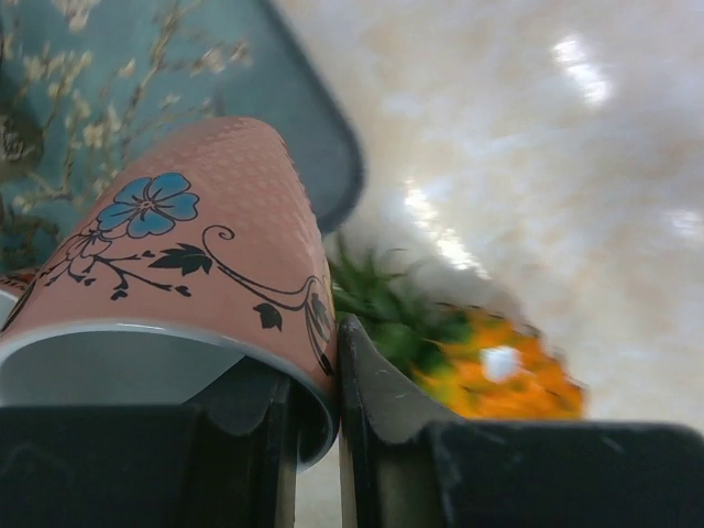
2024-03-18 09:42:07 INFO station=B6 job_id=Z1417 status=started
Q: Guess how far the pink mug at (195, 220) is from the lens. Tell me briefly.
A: Looks like 106 millimeters.
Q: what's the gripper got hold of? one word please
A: mug
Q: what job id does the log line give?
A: the job id is Z1417.
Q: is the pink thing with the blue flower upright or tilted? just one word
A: tilted
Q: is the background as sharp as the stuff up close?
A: no, the background looks blurrier than what's near the camera.
